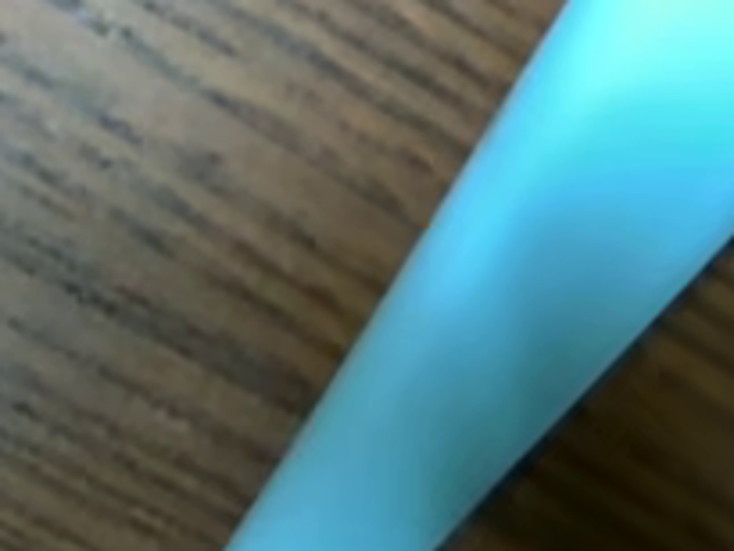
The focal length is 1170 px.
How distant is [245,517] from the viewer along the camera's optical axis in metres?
0.093

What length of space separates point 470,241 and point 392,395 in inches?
0.51

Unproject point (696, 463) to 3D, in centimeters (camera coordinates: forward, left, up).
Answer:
(9.2, -2.6, -1.5)

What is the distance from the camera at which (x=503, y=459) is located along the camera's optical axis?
0.089 metres

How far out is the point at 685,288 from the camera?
90mm

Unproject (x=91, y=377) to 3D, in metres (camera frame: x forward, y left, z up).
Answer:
(0.093, 0.022, -0.008)

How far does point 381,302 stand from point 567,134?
19 mm

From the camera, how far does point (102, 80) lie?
9.0 centimetres

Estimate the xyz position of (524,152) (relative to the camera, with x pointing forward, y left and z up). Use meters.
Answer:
(0.085, -0.011, 0.009)

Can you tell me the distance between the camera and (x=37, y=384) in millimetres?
93

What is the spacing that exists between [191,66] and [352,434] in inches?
1.20

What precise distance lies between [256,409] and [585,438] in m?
0.026

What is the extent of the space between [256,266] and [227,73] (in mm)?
15

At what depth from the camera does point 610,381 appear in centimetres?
9.1

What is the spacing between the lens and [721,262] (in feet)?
0.295

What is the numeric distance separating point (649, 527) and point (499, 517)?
0.012m

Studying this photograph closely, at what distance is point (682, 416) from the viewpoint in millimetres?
91

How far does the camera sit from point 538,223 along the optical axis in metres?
0.085
